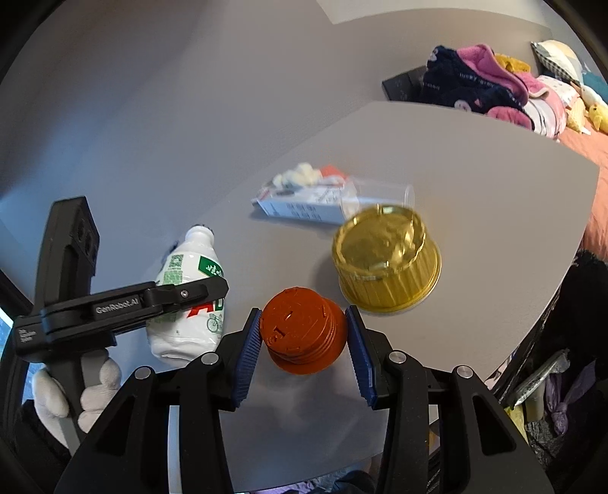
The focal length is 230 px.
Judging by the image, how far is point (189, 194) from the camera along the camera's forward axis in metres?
0.432

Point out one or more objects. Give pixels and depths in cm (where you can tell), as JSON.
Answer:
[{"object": "dark bag", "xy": [562, 322]}, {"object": "orange ribbed lid", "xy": [304, 334], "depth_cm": 9.4}]

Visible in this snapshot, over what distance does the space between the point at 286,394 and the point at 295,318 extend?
0.271ft

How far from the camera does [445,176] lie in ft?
0.627

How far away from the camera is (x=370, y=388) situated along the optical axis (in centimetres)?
6.7

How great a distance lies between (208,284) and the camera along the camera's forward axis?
157 mm

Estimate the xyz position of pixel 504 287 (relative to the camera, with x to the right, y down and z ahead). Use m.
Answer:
(0.128, 0.020, 0.108)

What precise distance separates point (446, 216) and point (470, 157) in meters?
0.098

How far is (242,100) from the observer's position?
0.362 metres

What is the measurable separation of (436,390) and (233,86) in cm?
49.5

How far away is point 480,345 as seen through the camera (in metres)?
0.099

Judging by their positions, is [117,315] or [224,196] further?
[224,196]

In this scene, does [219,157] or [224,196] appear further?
[224,196]

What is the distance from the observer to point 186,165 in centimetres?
39.6

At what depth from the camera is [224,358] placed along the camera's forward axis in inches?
3.18

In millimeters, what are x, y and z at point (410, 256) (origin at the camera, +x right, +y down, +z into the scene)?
(61, 0, 125)

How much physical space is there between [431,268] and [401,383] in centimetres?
9.4

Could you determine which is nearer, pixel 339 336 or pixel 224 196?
pixel 339 336
